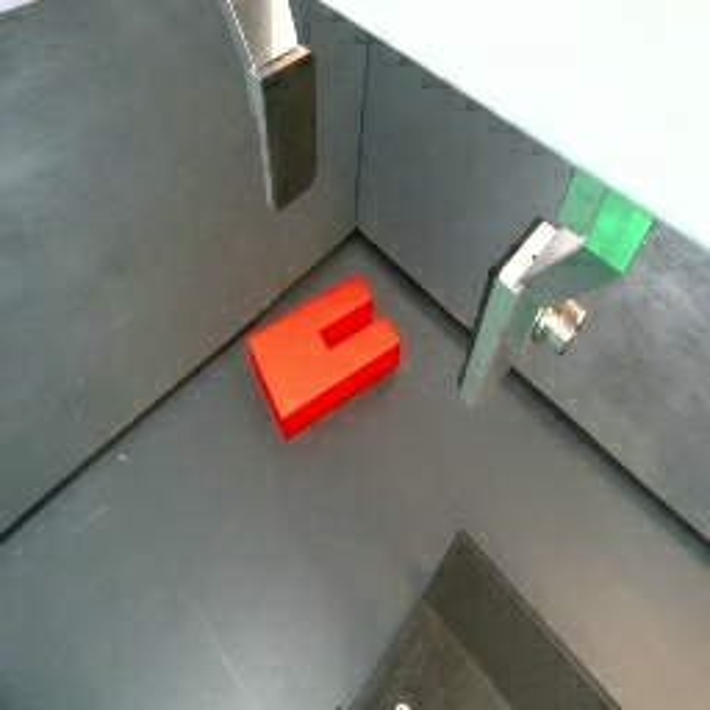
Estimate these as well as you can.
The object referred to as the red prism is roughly 9.7 cm long.
